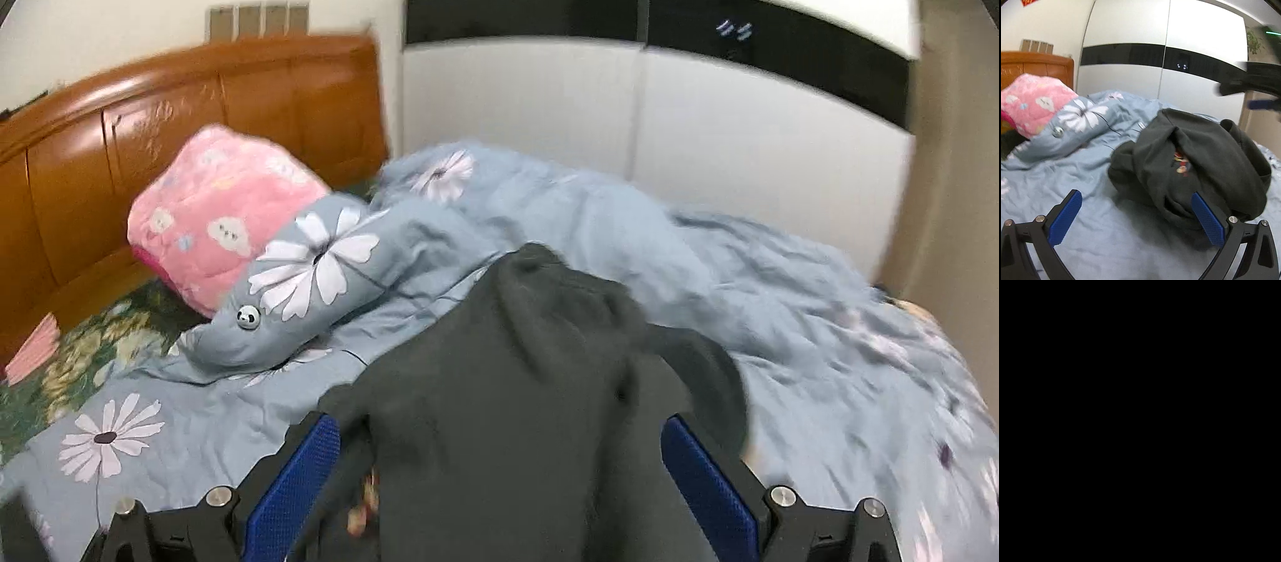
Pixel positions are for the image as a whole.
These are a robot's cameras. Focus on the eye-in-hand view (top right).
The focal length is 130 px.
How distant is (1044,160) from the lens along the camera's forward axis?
0.30 meters

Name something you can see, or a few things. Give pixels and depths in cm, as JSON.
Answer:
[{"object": "dark grey sweatshirt", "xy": [1198, 164], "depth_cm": 18.2}, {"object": "blue floral bedcover", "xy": [1032, 187], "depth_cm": 22.6}]

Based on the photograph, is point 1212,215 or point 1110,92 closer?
point 1212,215

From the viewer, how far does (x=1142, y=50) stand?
1.22 m

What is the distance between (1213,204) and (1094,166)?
284 millimetres

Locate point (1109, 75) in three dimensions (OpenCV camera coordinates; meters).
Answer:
(-0.349, -0.747, 1.370)

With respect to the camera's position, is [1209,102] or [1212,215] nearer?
[1212,215]

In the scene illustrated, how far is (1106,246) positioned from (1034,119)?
1.344ft

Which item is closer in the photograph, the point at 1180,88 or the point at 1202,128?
the point at 1202,128

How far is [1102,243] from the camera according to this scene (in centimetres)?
15.9

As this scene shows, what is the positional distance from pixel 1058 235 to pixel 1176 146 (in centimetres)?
20.3

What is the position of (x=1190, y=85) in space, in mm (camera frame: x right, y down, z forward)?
(533, -595, 1269)

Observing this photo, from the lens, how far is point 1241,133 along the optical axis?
0.22 meters

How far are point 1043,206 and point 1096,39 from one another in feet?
5.81

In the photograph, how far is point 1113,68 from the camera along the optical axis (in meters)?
1.33

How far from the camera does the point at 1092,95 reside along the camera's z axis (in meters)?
0.69

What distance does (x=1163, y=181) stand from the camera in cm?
16.5

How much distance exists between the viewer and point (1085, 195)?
0.768 feet
